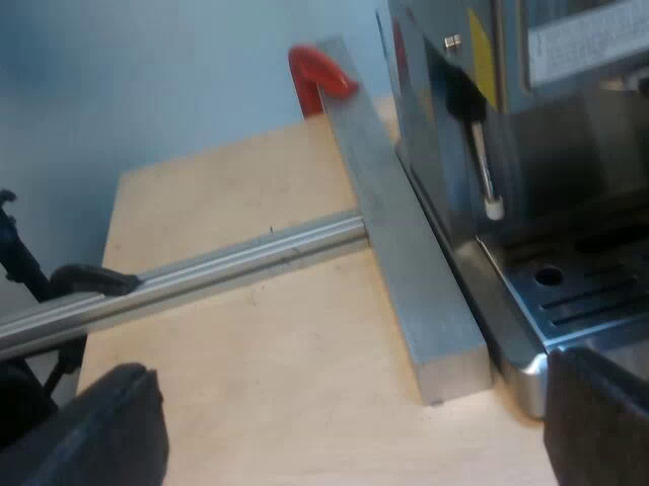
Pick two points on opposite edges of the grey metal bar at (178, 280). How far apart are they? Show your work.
Actual size ≈ 3.8 cm
Edge pixels: (173, 264), (185, 302)
Apparent size = sqrt((185 - 173)^2 + (302 - 264)^2) = 40 px
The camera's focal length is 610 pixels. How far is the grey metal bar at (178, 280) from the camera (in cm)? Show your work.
Depth = focal length * actual size / apparent size = 610 * 3.8 / 40 = 58.0 cm
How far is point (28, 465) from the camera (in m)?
0.081
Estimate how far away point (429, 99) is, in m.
0.418
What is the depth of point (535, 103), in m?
0.281
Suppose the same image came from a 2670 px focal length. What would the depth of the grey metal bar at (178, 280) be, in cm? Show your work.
Depth = focal length * actual size / apparent size = 2670 * 3.8 / 40 = 253.7 cm
